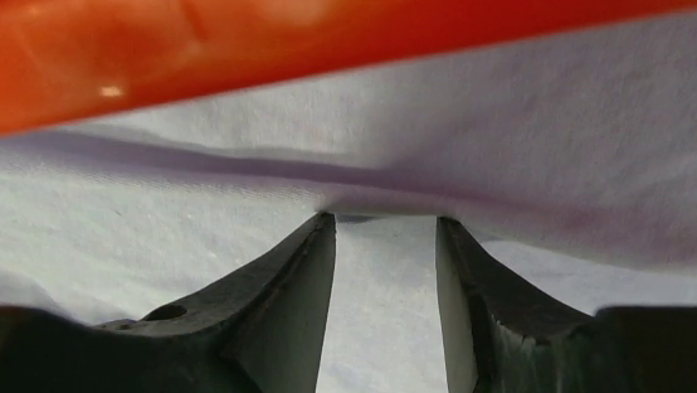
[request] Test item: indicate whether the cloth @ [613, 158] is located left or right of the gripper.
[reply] right
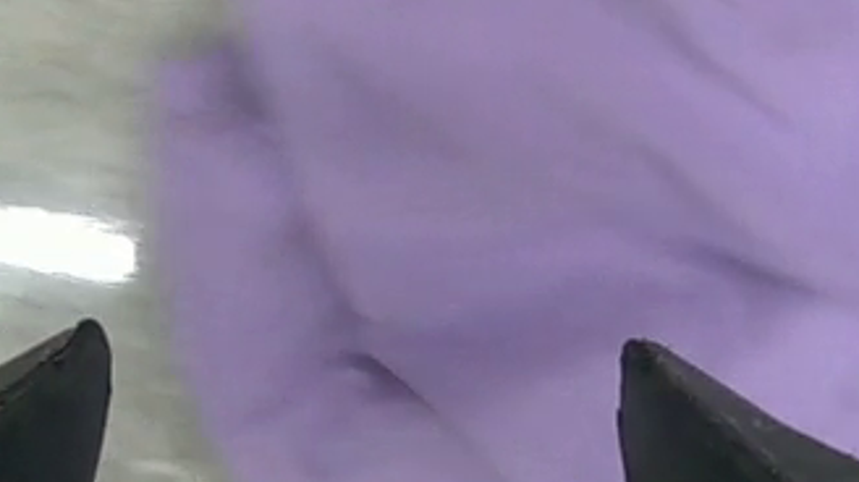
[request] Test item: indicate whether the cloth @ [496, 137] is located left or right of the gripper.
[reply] right
